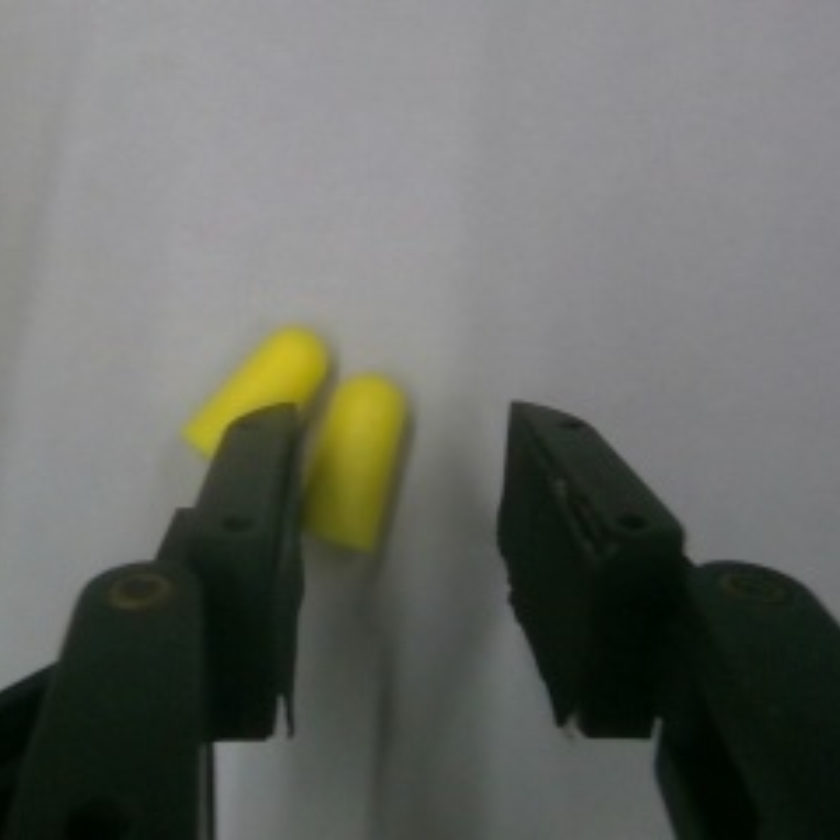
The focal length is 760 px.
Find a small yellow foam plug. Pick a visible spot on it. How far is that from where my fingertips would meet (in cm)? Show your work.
Where the fingertips would meet: at (399, 463), depth ~ 11.2 cm
Small yellow foam plug: at (358, 449), depth ~ 11.2 cm
Forward = object depth - fingertip depth = 11.2 - 11.2 = 0.0 cm
Right of the fingertips ~ -0.6 cm
Down from the fingertips ~ -0.2 cm
Total distance = sqrt(forward**2 + right**2 + down**2) = sqrt(0.0**2 + (-0.6)**2 + (-0.2)**2) = 0.6 cm
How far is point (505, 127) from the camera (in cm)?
12.6
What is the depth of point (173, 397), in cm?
12.1
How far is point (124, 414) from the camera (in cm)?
12.1
